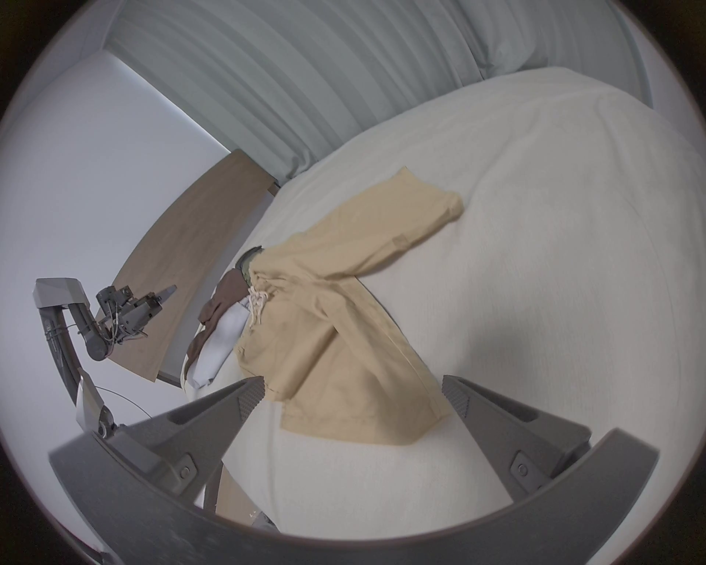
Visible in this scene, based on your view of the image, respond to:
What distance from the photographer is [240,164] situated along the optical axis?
3.588 feet

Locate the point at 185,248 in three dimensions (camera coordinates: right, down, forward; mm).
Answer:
(-889, -184, 803)

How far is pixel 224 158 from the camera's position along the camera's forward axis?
1008mm

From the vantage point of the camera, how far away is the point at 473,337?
14.4 cm

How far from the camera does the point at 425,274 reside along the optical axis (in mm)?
208

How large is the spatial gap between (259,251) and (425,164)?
1.834ft

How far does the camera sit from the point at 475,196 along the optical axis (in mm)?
214

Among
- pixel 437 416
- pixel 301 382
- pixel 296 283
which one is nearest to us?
pixel 437 416

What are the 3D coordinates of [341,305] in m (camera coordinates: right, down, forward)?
(-0.014, 0.026, 0.221)

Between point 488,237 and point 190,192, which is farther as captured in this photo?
point 190,192

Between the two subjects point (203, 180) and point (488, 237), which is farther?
point (203, 180)

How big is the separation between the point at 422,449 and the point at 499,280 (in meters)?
0.16

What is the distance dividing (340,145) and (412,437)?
135.9 centimetres

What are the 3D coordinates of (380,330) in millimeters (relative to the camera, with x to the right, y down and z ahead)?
(28, 47, 187)

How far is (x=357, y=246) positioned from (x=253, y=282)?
0.32 meters

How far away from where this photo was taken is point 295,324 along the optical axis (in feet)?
1.00

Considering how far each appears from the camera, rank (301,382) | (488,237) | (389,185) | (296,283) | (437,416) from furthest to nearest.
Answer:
(389,185) → (296,283) → (301,382) → (488,237) → (437,416)

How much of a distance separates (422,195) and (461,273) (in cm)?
16.9

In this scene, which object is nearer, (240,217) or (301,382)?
(301,382)

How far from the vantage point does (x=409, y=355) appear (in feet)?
0.54

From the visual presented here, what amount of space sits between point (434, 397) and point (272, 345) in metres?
0.27

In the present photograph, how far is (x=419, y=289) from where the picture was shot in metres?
0.20

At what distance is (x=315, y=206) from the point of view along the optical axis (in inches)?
22.89
